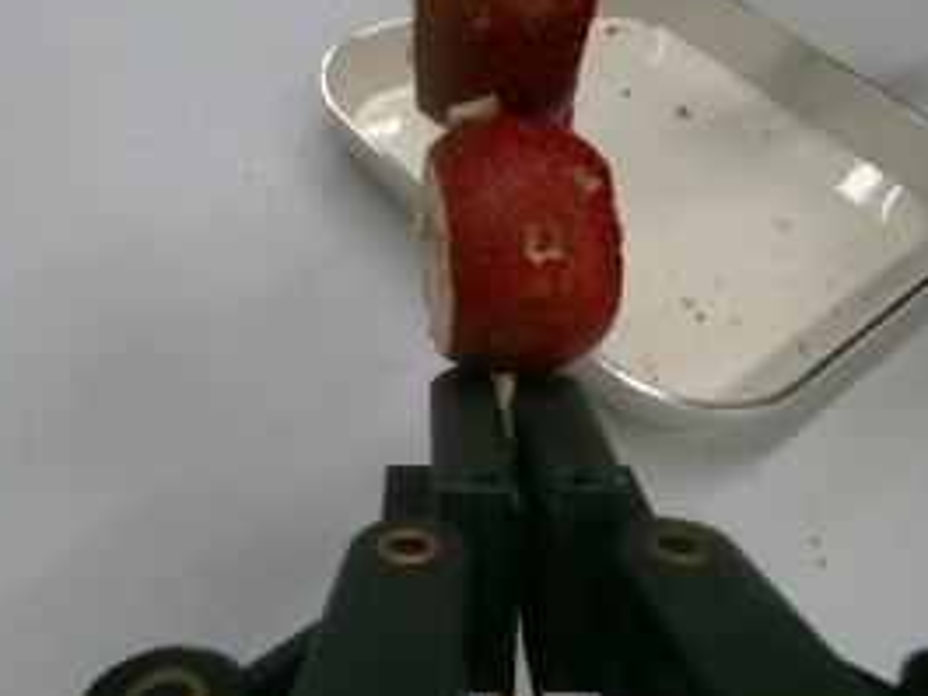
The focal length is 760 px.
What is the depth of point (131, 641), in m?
0.131
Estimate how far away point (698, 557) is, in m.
0.064
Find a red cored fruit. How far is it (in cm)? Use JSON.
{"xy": [516, 218], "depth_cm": 7.5}
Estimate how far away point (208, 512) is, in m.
0.146
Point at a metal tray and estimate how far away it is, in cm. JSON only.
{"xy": [810, 204], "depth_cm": 21.7}
